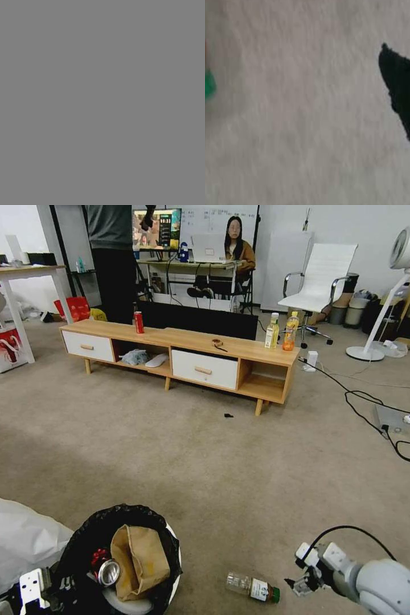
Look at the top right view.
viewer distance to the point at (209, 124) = 0.244m
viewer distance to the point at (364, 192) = 0.313m
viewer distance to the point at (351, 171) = 0.307m
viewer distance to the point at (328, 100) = 0.299m
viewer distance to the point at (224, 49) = 0.252m
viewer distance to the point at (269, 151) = 0.268m
